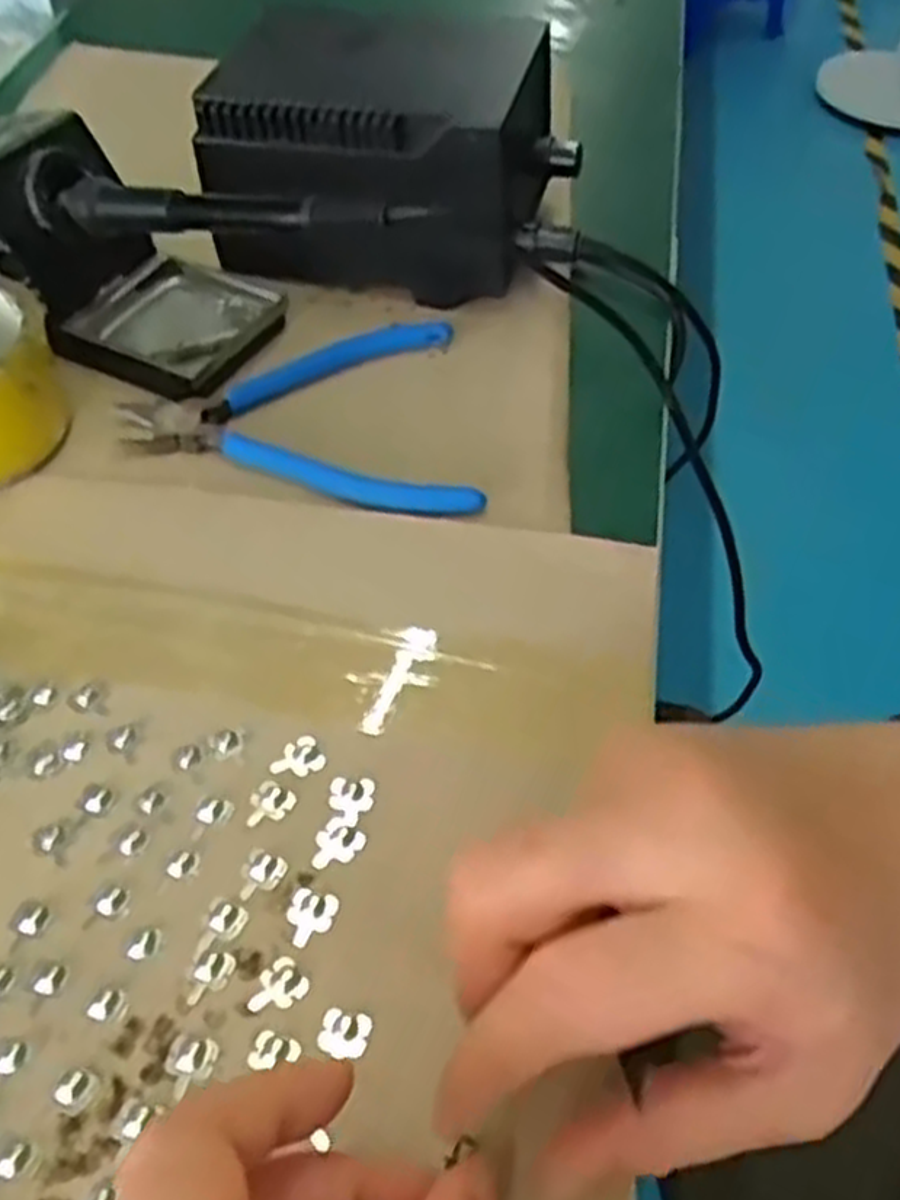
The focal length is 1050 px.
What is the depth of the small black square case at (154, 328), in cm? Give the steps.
Opposite edges: (51, 337), (286, 301)
Physical size parallel to the image plane: about 10.3 cm
Apparent size = sqrt((286 - 51)^2 + (337 - 301)^2) = 238 px
Distance from the camera = focal length * physical size / apparent size = 1050 * 10.3 / 238 = 45.4 cm
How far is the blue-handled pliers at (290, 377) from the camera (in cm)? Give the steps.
Opposite edges: (116, 410), (450, 342)
Physical size parallel to the image plane: about 14.1 cm
Apparent size = sqrt((450 - 116)^2 + (410 - 342)^2) = 341 px
Distance from the camera = focal length * physical size / apparent size = 1050 * 14.1 / 341 = 43.4 cm
